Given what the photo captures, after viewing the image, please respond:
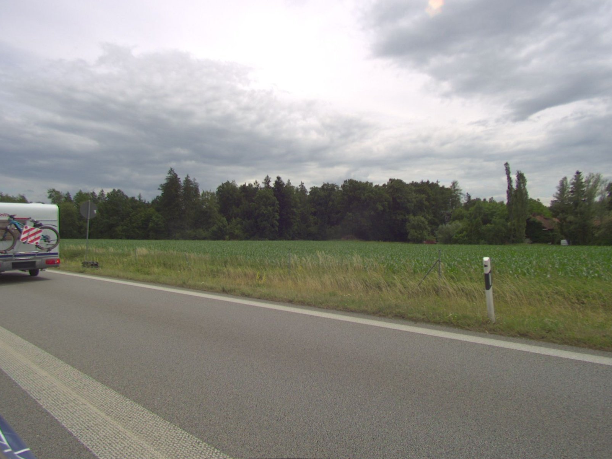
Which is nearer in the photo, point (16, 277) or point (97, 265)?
point (16, 277)

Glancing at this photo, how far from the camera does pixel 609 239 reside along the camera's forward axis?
7987 cm

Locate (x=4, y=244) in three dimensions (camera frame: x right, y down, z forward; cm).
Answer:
(-792, 39, 977)

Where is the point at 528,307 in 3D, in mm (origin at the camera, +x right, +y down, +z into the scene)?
(4742, 1614, 8329)

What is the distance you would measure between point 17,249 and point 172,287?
13.7 ft

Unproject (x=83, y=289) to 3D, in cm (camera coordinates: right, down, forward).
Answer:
(-625, 164, 1052)

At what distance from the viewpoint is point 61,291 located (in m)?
10.1

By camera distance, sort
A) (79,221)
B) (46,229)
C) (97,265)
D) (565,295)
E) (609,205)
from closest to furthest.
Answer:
(565,295) < (46,229) < (79,221) < (97,265) < (609,205)

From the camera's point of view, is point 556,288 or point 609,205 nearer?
point 556,288

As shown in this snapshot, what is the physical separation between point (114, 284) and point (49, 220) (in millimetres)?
2526

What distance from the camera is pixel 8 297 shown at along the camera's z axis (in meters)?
9.23

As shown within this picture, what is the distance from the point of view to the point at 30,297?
9.26 metres

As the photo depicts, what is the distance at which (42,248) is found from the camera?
1048 centimetres

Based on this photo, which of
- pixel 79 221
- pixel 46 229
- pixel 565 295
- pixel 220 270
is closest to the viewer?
pixel 565 295

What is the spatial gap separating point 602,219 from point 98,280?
9786cm

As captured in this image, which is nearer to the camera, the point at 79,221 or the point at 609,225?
the point at 79,221

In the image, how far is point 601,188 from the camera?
3216 inches

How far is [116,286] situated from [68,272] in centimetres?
153

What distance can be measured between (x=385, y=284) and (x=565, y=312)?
546 centimetres

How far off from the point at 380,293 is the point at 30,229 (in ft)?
33.7

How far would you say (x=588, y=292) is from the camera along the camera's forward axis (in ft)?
31.7

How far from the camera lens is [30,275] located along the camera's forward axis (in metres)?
10.1

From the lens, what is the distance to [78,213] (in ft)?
36.8
